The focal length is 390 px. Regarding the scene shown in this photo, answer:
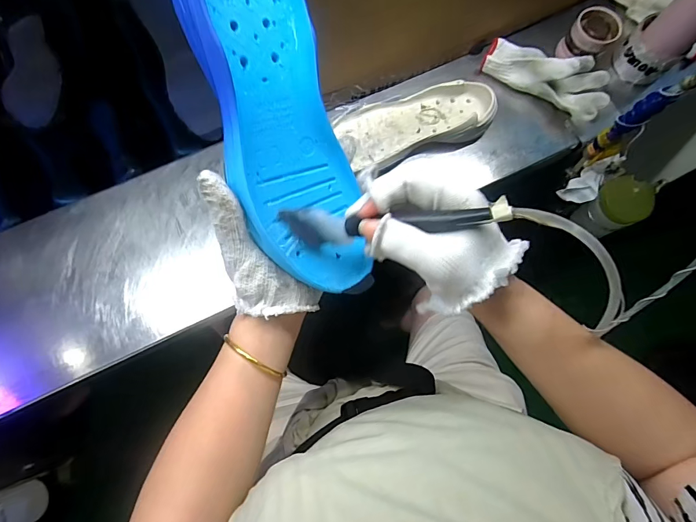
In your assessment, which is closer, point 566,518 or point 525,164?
point 566,518

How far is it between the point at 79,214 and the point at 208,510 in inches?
18.27

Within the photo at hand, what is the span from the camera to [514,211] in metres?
0.231

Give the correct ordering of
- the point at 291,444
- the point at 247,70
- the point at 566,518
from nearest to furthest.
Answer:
the point at 566,518 < the point at 247,70 < the point at 291,444

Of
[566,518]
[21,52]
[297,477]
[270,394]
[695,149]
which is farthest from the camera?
[695,149]

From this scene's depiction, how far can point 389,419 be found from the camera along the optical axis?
0.294 meters

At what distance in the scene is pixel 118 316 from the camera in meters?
0.517

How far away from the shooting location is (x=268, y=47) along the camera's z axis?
0.916ft

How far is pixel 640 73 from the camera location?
1.994 ft

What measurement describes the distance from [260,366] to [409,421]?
12.4 centimetres

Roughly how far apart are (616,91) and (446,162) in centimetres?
33.9

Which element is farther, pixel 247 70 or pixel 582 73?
pixel 582 73

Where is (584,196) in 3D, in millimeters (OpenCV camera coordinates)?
(389, -106, 636)

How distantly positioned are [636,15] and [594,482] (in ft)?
2.513

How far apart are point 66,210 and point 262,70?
0.438 m

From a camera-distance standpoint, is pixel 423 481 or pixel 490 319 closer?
pixel 423 481

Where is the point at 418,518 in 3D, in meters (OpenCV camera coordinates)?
(0.036, 0.130, 0.196)

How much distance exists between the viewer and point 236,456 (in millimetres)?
289

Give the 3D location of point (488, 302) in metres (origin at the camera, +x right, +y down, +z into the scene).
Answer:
(0.096, 0.028, 0.264)

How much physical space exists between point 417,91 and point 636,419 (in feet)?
1.605

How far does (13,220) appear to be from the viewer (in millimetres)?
582

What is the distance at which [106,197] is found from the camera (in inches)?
21.98

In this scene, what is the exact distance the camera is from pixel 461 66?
2.032ft
